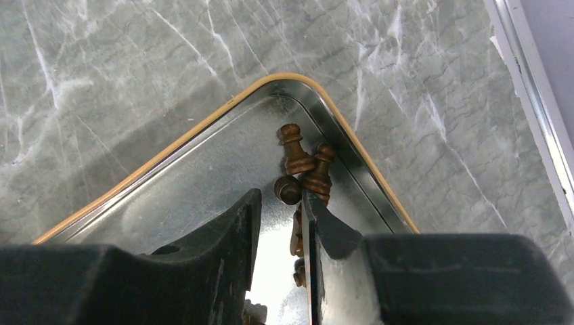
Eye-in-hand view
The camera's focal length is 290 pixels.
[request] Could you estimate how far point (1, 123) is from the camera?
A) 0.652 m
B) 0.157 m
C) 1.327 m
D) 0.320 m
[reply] B
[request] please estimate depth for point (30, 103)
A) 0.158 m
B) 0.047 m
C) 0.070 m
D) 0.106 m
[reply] A
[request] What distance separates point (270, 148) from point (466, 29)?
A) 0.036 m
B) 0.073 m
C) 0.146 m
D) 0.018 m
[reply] C
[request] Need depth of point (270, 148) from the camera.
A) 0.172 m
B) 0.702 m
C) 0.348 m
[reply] A
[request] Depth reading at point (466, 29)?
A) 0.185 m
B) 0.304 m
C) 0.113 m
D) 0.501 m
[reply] A
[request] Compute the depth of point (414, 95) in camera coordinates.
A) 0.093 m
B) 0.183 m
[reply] B
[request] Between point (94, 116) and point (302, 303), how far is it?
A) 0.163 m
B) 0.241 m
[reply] A
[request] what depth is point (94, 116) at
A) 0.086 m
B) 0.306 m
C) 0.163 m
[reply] C
